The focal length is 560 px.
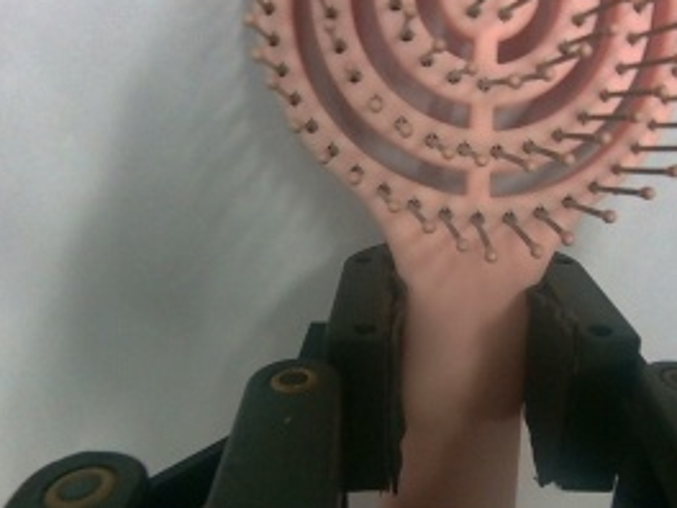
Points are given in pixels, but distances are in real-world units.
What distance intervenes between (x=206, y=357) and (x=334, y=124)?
5.8 centimetres

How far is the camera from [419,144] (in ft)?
0.244

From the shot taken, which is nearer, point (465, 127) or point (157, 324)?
point (465, 127)

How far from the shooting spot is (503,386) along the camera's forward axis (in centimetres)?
8.4

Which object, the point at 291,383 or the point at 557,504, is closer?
the point at 291,383

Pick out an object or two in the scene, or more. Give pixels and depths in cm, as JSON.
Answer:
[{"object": "pink hairbrush", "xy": [503, 109], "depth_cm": 7.5}, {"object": "pale counter", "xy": [55, 224], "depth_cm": 10.8}]

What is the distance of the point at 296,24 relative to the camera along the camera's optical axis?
7.5 cm

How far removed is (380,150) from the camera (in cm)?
7.7

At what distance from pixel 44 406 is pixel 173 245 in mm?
43

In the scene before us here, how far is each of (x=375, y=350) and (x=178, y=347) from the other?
5.4cm

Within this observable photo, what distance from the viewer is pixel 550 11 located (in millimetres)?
72

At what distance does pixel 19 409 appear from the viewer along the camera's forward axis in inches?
4.57

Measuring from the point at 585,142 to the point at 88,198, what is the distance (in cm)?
8.6

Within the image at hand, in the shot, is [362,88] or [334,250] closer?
[362,88]

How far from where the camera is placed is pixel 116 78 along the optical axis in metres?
0.102

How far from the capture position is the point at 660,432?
58 millimetres

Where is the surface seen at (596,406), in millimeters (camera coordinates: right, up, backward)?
(34, -20, -69)

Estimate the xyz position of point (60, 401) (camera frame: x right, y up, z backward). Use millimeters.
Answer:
(-54, -29, -115)
